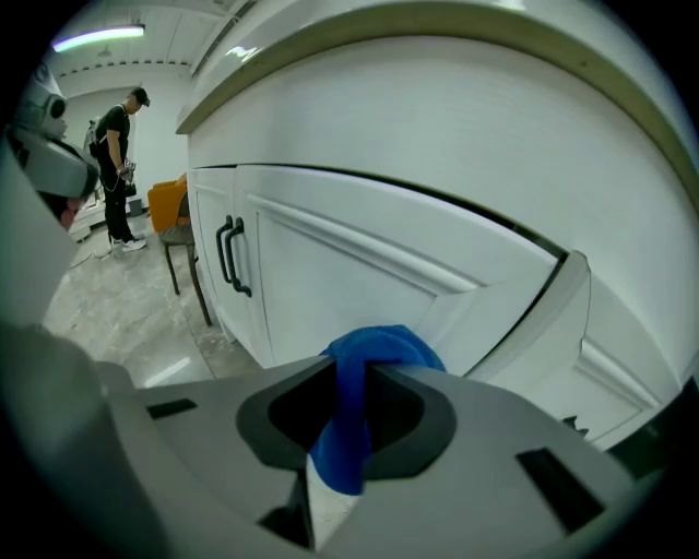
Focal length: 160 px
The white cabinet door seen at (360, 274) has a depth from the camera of 11.8 centimeters.
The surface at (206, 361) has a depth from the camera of 49.0 centimeters.
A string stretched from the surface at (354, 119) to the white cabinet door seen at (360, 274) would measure 10.0 centimeters.
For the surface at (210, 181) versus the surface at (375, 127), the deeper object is the surface at (210, 181).
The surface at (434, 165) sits 6.7 centimeters from the camera.
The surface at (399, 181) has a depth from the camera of 8.2 centimeters.
